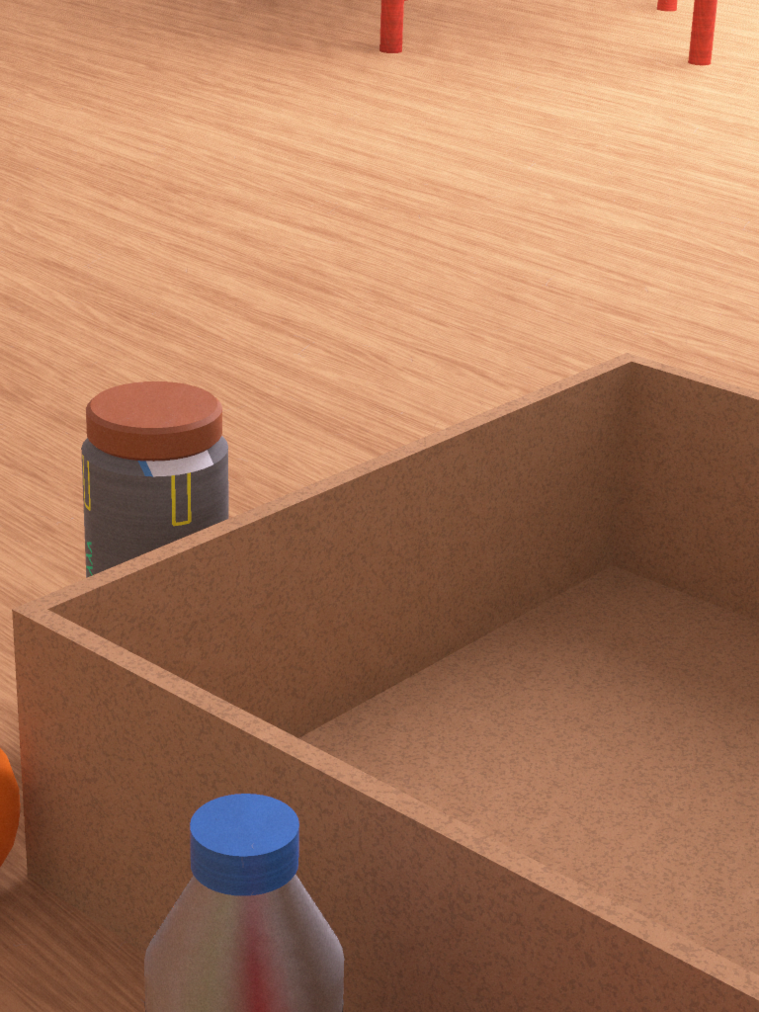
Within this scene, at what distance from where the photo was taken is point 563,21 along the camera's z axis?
8.246ft

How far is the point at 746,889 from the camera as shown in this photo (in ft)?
2.420

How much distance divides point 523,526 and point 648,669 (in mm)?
94

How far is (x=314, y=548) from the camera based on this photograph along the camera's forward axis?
79.7 cm

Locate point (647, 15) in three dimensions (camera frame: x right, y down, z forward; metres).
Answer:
(0.373, -0.683, 2.577)

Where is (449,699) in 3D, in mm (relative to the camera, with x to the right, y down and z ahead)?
(33, 90, 865)

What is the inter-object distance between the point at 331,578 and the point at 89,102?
1288 mm

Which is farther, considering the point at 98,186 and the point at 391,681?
the point at 98,186

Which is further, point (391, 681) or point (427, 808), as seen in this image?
point (391, 681)

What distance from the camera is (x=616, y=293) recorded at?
1.439 meters

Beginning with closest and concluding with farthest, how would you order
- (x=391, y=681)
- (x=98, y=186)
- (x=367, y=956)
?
(x=367, y=956), (x=391, y=681), (x=98, y=186)

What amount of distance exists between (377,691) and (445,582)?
2.43 inches

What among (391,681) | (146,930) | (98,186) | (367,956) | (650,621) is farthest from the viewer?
(98,186)

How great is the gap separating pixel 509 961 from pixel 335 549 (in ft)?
0.924

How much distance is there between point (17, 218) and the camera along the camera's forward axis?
1.571 metres

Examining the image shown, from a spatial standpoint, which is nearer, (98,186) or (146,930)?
(146,930)

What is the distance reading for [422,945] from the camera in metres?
0.585

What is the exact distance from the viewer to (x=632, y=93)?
2.107 m

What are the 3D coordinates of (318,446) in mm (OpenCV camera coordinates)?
(-38, -37, 1143)

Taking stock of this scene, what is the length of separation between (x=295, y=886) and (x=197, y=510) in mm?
294

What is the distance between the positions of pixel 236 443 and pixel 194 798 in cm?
51.9

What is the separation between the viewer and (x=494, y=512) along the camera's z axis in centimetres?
89.5

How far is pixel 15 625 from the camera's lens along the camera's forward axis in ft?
2.255
